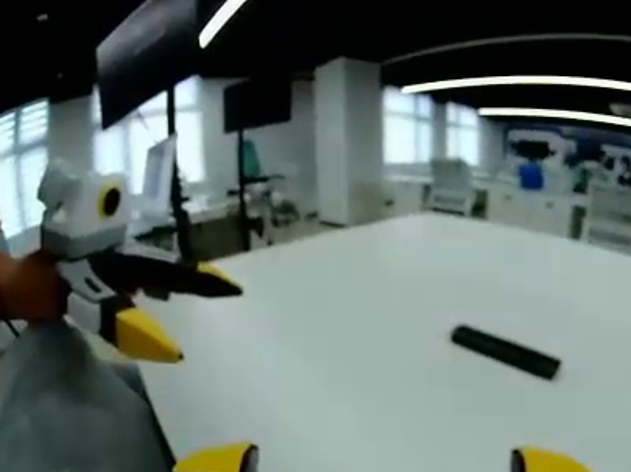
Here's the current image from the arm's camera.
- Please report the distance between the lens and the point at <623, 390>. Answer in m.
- That's 0.220 m.
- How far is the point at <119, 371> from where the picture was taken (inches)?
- The depth is 15.1 in.
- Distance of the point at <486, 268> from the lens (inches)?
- I'd say 25.6 in.
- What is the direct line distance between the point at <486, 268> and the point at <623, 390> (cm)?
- It comes to 44.2 cm.
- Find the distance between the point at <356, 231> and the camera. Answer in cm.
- Depth: 105.6 cm.
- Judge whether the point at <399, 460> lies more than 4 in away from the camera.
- yes
